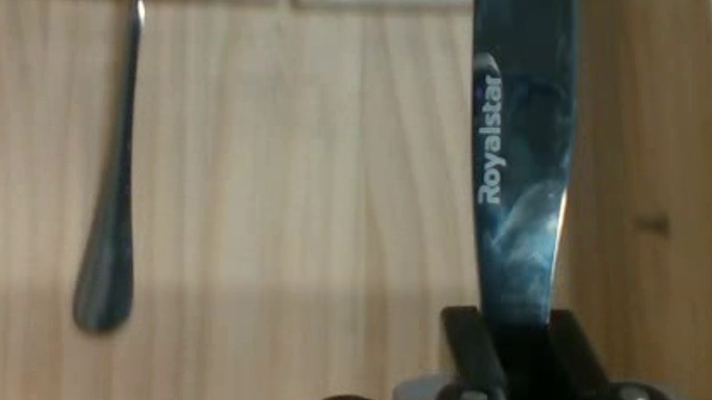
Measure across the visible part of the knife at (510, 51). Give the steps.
Actual size ≈ 1.7 cm
Edge pixels: (474, 51), (576, 51)
Size in pixels = 576 - 474 = 102 px
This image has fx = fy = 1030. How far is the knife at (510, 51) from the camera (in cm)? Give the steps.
Depth = focal length · actual size / size in pixels = 1030 · 1.7 / 102 = 17.2 cm
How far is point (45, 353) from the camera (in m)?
0.390
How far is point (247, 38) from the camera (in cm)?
42.1
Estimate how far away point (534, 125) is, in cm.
17.2
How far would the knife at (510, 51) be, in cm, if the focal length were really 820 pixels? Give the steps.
Depth = focal length · actual size / size in pixels = 820 · 1.7 / 102 = 13.7 cm
